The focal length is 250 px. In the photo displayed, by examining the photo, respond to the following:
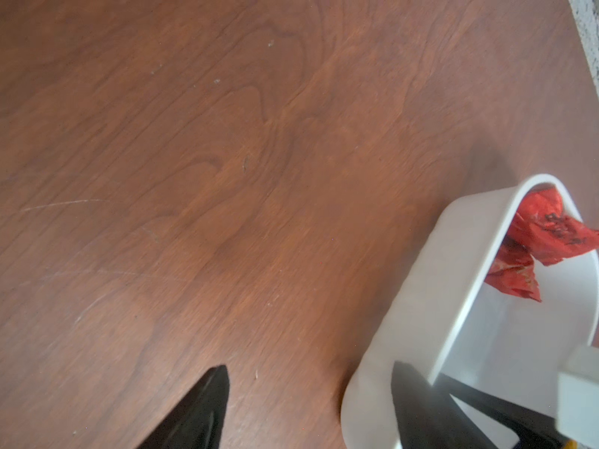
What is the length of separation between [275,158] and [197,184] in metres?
0.049

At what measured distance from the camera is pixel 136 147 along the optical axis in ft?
0.452

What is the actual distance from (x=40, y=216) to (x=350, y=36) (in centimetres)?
20.9

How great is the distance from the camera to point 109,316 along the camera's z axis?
0.448 feet

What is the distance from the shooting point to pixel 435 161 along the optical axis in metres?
0.215

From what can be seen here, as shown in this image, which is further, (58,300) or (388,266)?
(388,266)

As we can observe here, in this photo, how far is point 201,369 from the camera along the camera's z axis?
0.500 feet

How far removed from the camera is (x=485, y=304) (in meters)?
0.238

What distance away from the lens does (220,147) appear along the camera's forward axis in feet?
0.497

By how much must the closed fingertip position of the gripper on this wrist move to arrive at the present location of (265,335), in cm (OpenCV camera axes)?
(-2.7, 1.7, 7.1)

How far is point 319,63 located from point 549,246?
0.743ft

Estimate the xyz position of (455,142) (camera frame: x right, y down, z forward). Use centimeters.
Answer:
(14.4, -7.1, 22.4)

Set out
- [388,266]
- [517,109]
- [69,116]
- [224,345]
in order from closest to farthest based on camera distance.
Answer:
[69,116]
[224,345]
[388,266]
[517,109]

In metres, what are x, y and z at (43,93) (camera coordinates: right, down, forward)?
(-0.118, -0.057, 0.124)

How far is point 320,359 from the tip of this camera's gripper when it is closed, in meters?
0.096

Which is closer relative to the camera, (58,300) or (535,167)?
(58,300)

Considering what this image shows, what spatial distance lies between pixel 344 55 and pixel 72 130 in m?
0.167

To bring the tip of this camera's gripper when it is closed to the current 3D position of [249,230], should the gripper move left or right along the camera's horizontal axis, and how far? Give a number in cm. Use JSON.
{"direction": "left", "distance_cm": 3.6}

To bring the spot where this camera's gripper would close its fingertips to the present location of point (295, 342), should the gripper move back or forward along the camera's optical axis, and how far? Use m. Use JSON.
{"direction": "forward", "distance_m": 0.078}

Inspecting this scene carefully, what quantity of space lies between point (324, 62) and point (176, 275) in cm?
16.0

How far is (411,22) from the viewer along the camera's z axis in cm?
20.1

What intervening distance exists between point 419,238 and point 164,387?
206 mm

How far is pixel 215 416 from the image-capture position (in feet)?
0.267

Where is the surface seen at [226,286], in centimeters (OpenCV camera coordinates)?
(-4.4, 3.6, 15.5)

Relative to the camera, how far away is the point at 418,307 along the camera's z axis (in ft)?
0.561

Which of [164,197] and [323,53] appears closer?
[164,197]

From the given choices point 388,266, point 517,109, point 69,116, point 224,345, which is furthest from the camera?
point 517,109
